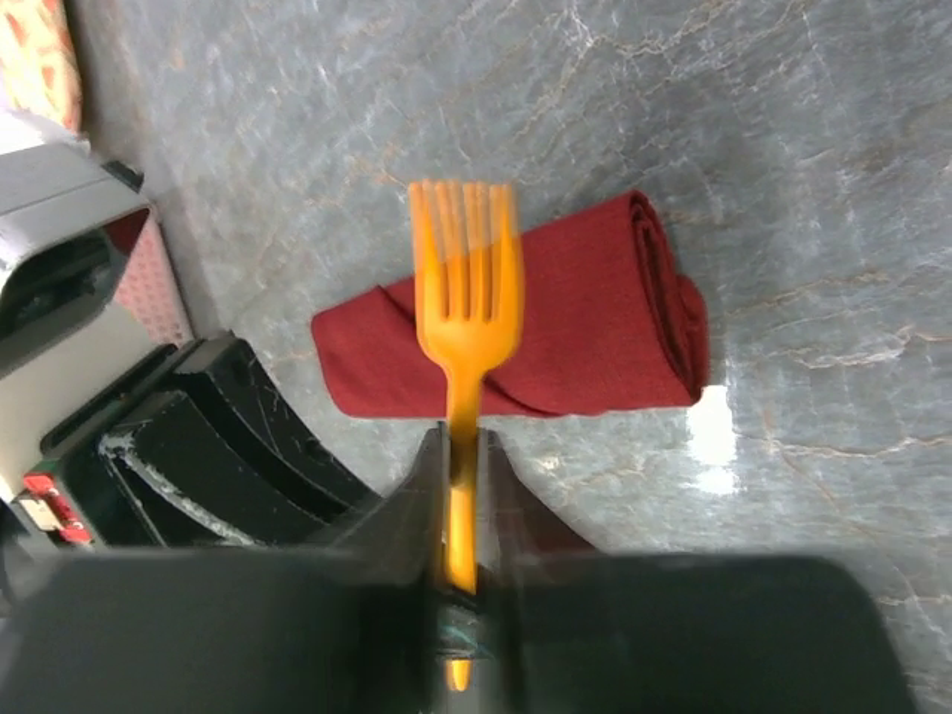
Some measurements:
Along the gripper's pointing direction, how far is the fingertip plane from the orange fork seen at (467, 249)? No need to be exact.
Something like 2 cm.

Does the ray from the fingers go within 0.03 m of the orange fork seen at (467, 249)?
No

